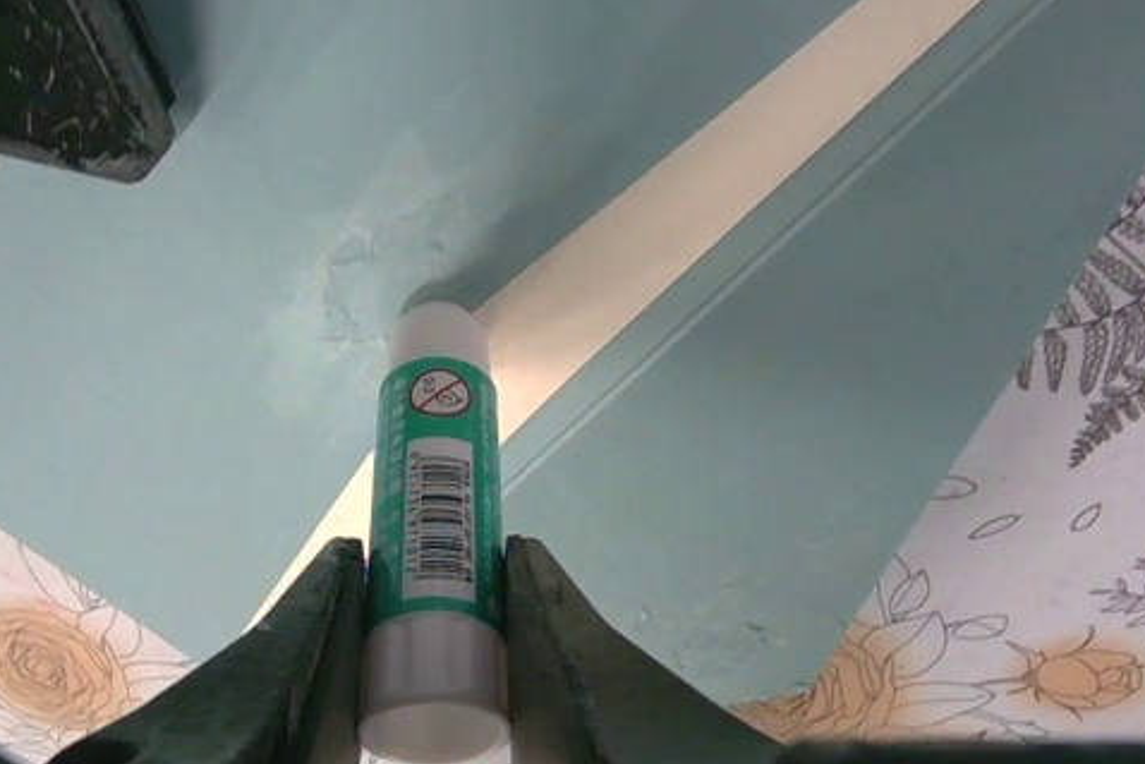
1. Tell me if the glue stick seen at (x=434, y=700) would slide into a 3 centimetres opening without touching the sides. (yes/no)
Yes.
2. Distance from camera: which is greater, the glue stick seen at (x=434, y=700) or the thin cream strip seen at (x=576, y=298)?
thin cream strip
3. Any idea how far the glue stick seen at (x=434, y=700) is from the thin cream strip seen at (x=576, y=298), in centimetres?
8.0
